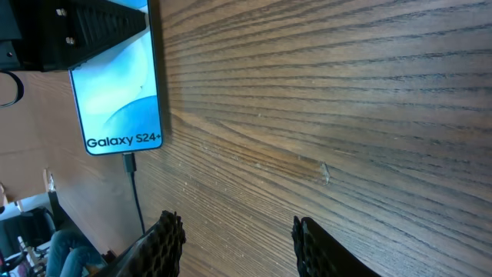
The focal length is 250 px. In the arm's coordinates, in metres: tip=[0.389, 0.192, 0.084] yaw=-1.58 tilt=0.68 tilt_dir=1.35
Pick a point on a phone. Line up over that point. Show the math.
Phone: pixel (115, 87)
Spot straight below the gripper: (331, 159)
Offset right in the image ≈ -0.195 m
Offset up in the image ≈ 0.037 m
Image right, in the arm's axes = (cos(yaw), sin(yaw)) = (cos(-1.58), sin(-1.58)) = (-0.009, -1.000)
Image up, in the arm's axes = (-sin(yaw), cos(yaw)) = (1.000, -0.009)
Move = offset right * image right + offset up * image up = -0.195 * (-0.009, -1.000) + 0.037 * (1.000, -0.009) = (0.039, 0.195) m
New position = tip + move = (0.389, 0.192) + (0.039, 0.195) = (0.428, 0.387) m
Distance to move = sqrt(0.039^2 + 0.195^2) = 0.199 m
Lined up before moving (within 0.02 m)? 0.199 >= 0.02, so no
